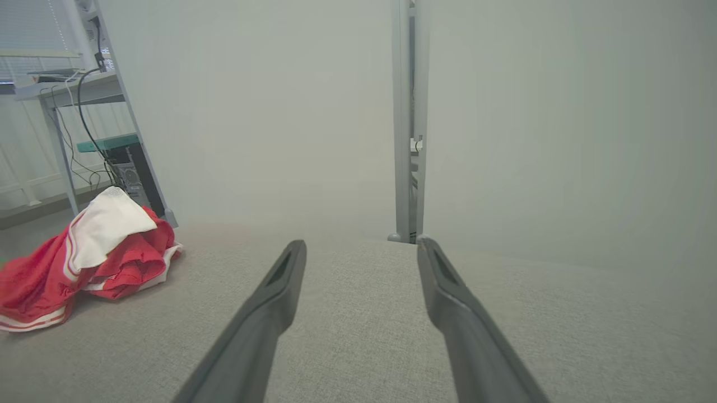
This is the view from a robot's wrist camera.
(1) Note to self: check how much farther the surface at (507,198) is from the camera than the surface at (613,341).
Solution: 376 millimetres.
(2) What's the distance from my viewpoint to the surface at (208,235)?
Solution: 540 millimetres.
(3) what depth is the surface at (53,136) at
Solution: 1495 millimetres.
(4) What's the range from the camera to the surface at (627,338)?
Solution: 246 millimetres.
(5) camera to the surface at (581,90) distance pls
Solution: 490 millimetres.
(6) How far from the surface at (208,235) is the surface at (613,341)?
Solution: 608 millimetres.
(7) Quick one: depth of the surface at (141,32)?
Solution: 826 millimetres.
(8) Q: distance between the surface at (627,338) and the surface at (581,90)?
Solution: 455 millimetres.
